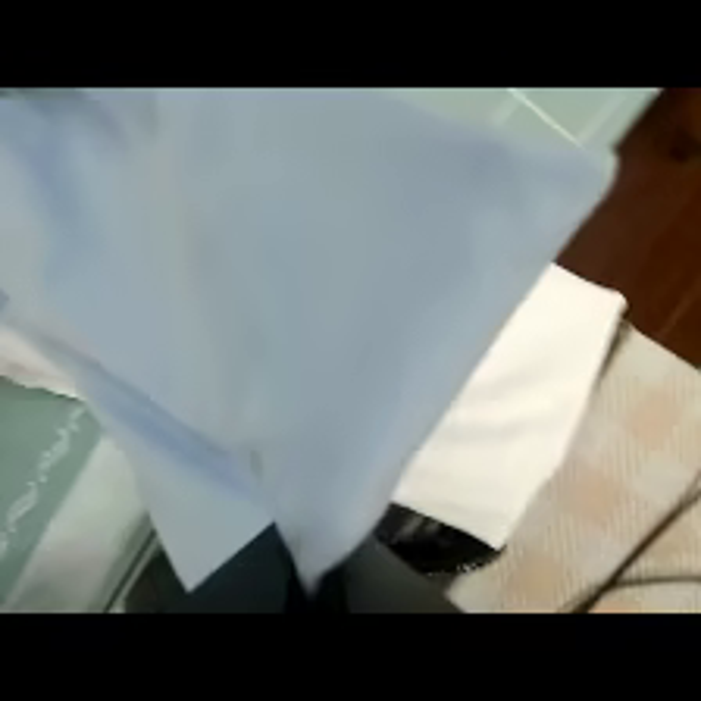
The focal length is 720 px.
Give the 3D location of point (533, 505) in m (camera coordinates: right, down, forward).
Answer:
(0.163, 0.083, 0.512)

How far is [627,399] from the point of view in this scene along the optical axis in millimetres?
508

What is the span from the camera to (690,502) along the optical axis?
0.533m

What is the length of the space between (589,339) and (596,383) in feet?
0.120

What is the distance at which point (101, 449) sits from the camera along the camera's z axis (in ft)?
1.463

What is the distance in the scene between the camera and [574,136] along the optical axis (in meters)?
0.455

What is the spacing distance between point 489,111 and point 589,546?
31.4 centimetres

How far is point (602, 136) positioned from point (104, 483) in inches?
15.14

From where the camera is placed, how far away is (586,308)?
47.9cm

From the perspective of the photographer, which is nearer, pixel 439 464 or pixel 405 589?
pixel 405 589

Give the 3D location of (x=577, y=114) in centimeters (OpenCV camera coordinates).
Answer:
(17.2, -17.3, 45.3)

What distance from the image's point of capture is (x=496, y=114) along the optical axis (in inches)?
17.41

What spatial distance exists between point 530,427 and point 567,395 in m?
0.033

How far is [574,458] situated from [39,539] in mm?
366

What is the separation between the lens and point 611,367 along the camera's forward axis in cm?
50.0

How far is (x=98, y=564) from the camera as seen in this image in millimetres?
461

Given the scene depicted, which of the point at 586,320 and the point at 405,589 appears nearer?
the point at 405,589

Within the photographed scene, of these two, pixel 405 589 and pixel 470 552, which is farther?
pixel 470 552

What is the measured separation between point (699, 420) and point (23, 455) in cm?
46.3

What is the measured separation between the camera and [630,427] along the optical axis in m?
0.514

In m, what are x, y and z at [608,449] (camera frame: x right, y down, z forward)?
(0.218, 0.043, 0.514)
